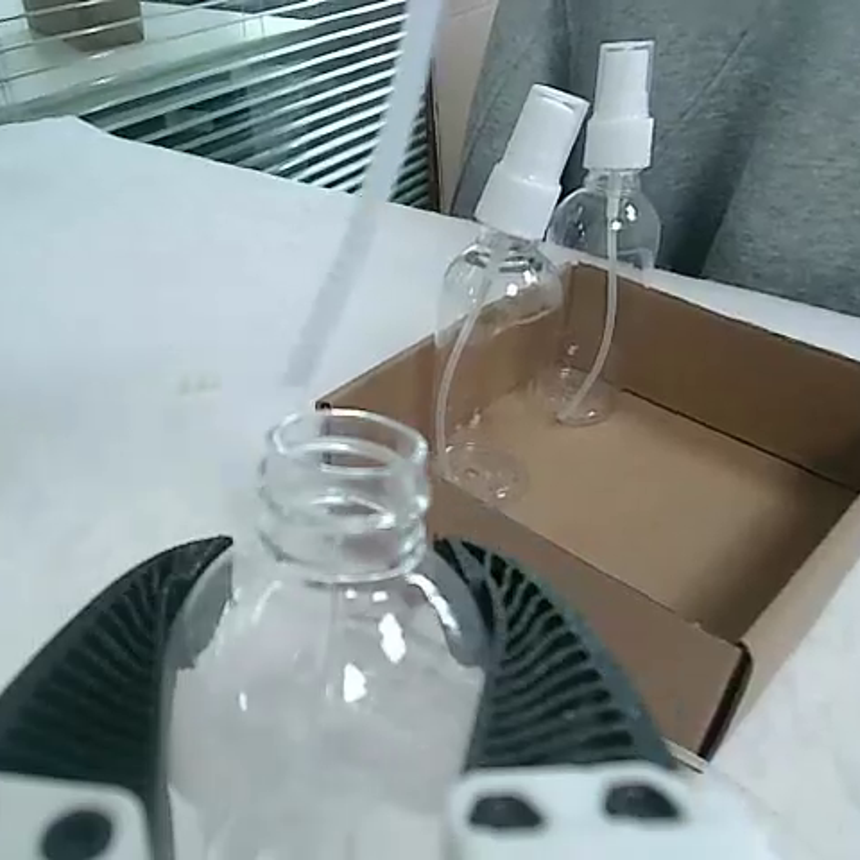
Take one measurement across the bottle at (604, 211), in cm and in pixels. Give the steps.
Real size ~ 15.9 cm
Edges: (604, 43), (604, 418)
Size in pixels = 418 - 43 = 375 px
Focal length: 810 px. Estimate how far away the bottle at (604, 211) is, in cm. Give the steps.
Depth = focal length * real size / size in pixels = 810 * 15.9 / 375 = 34.3 cm
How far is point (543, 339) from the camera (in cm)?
38.2
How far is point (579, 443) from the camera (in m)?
0.364
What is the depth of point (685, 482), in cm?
34.2
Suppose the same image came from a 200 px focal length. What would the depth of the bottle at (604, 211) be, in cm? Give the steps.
Depth = focal length * real size / size in pixels = 200 * 15.9 / 375 = 8.5 cm
